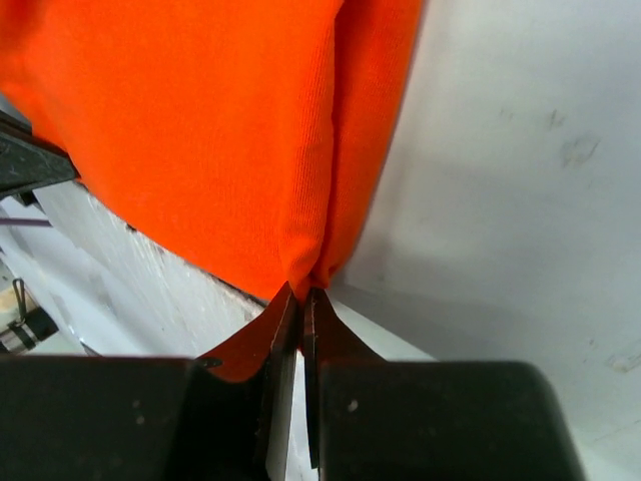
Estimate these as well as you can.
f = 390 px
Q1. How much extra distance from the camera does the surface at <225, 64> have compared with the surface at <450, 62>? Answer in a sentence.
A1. The distance from the camera to the surface at <225, 64> exceeds that to the surface at <450, 62> by 3.2 centimeters.

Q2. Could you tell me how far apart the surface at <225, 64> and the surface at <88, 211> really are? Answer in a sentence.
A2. The estimated distance from the surface at <88, 211> to the surface at <225, 64> is 20.5 centimeters.

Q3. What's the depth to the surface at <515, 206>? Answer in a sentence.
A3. The distance between the lens and the surface at <515, 206> is 8.9 centimeters.

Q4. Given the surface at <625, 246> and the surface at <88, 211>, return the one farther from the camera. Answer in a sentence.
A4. Of the surface at <625, 246> and the surface at <88, 211>, the one farther from the camera is the surface at <88, 211>.

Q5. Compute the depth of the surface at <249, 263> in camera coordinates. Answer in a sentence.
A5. The z-distance from the camera to the surface at <249, 263> is 15.7 centimeters.

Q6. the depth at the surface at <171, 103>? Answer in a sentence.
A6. Looking through the camera, the surface at <171, 103> is about 13.8 centimeters away.

